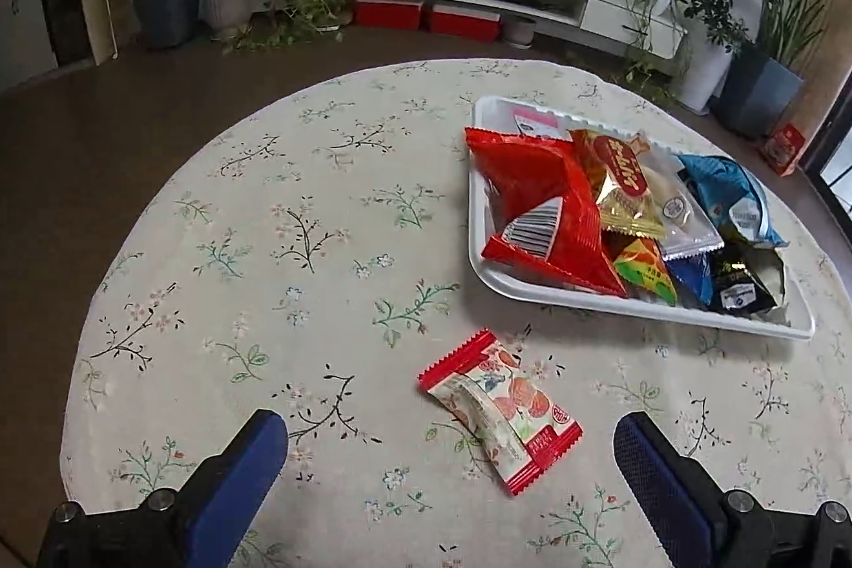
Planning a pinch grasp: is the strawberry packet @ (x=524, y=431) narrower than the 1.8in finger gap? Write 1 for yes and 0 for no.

1

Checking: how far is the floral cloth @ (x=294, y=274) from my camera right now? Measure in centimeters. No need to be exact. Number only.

21

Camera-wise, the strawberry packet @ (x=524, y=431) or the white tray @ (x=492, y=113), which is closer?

strawberry packet

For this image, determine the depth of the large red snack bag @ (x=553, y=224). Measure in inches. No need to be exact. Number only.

7

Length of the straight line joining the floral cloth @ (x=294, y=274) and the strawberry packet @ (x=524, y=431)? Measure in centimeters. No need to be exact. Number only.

14

